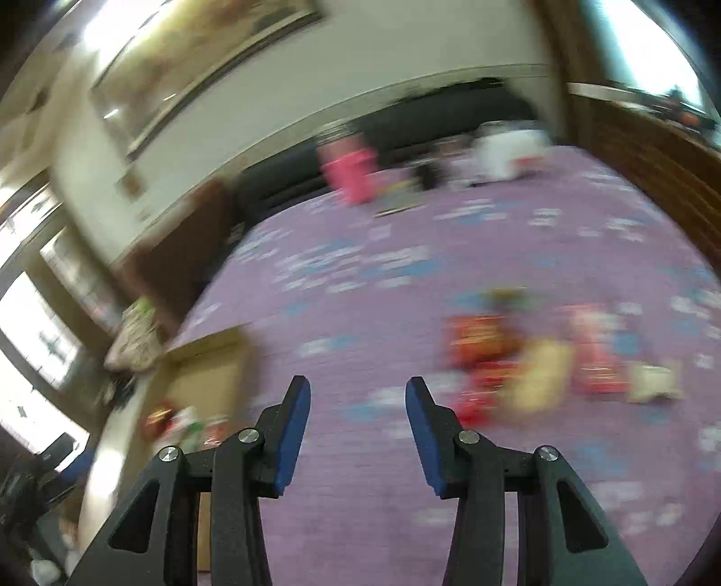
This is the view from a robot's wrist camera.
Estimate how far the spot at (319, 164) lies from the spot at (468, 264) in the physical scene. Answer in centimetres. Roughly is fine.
The distance is about 133 centimetres.
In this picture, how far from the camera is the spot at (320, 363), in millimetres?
Its depth is about 295 millimetres.
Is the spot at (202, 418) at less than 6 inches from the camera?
no
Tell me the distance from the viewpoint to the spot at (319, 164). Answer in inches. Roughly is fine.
Depth: 53 inches.
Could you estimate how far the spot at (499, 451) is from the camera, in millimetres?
It's about 65 millimetres away.
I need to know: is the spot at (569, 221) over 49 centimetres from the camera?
no
